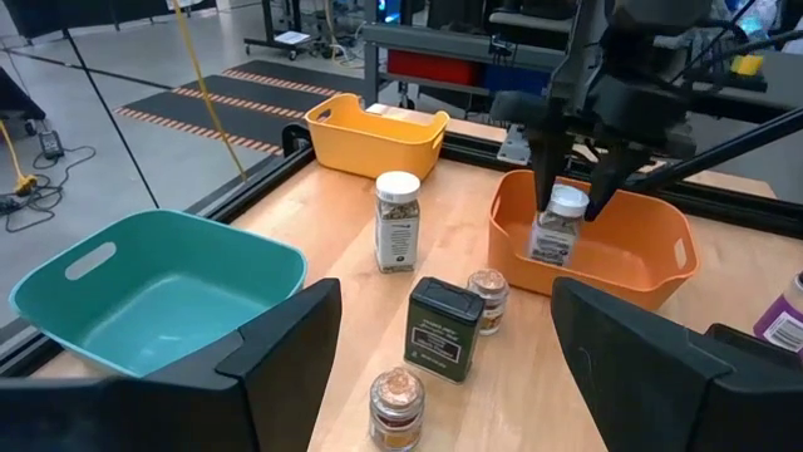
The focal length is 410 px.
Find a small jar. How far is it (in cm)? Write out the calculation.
Location: (397, 388)
Opposite edges: (370, 407), (422, 412)
Size in pixels = sqrt((422 - 370)^2 + (412 - 407)^2) = 52 px
Real size ≈ 3.7 cm
Distance = focal length * real size / size in pixels = 410 * 3.7 / 52 = 29.2 cm
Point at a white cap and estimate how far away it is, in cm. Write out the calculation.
Location: (397, 182)
Opposite edges: (377, 187), (419, 187)
Size in pixels = 419 - 377 = 42 px
Real size ≈ 4.3 cm
Distance = focal length * real size / size in pixels = 410 * 4.3 / 42 = 42.0 cm
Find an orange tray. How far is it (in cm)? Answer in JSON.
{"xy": [634, 256], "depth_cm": 49.5}
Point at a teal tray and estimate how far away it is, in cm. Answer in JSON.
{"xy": [157, 286], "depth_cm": 42.1}
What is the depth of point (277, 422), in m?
0.068
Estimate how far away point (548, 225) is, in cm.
41.4
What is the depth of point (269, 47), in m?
3.886
